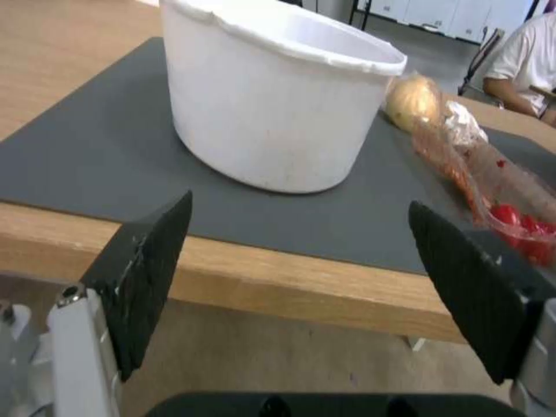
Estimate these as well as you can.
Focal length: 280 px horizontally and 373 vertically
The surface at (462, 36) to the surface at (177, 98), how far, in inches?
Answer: 127.4
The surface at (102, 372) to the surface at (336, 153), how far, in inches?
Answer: 7.6
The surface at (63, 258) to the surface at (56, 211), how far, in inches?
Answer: 0.9
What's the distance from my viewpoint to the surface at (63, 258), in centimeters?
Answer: 16.0
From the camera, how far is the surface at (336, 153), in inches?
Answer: 8.8
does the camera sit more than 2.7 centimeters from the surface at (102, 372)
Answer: Yes
